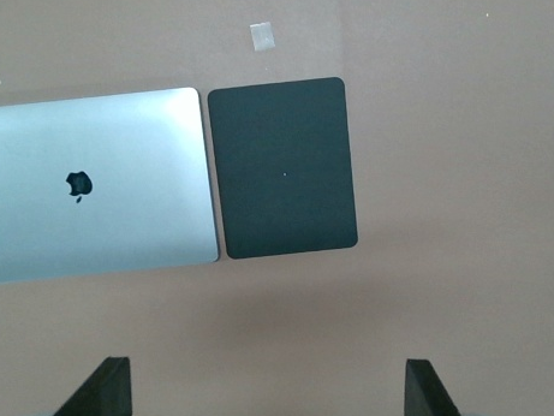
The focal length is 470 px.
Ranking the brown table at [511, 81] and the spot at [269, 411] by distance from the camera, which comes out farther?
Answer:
The spot at [269, 411]
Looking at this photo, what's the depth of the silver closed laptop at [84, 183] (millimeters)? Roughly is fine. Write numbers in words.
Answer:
Five hundred sixty-seven millimetres
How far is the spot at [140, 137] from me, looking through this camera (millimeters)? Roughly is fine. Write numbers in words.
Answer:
Five hundred fifty-four millimetres
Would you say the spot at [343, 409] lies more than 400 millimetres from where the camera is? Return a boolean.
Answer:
True
